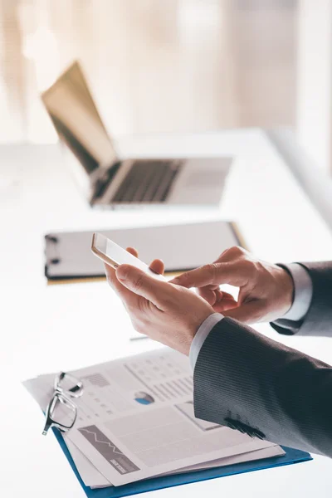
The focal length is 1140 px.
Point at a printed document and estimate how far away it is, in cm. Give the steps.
Pixel: (144, 420)
Edge pixels: (27, 388), (279, 452)
Span in the image = √((279 − 27)² + (452 − 388)²) = 260 px
Physical span ≈ 27.6 cm
Depth = focal length × physical span / span in the image = 1140 × 27.6 / 260 = 121.0 cm
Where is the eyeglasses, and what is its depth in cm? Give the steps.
Pixel: (63, 403)
Edge pixels: (45, 435), (70, 375)
Span in the image = √((70 − 45)² + (435 − 375)²) = 65 px
Physical span ≈ 7.0 cm
Depth = focal length × physical span / span in the image = 1140 × 7.0 / 65 = 122.8 cm
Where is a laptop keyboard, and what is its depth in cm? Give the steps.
Pixel: (148, 182)
Edge pixels: (112, 200), (181, 163)
Span in the image = √((181 − 112)² + (200 − 163)²) = 78 px
Physical span ≈ 13.4 cm
Depth = focal length × physical span / span in the image = 1140 × 13.4 / 78 = 195.8 cm
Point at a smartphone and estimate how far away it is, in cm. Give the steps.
Pixel: (118, 255)
Edge pixels: (92, 241), (165, 280)
Span in the image = √((165 − 92)² + (280 − 241)²) = 83 px
Physical span ≈ 8.9 cm
Depth = focal length × physical span / span in the image = 1140 × 8.9 / 83 = 122.2 cm
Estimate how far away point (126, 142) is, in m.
2.267
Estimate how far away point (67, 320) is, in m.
1.449
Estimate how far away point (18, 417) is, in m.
1.240
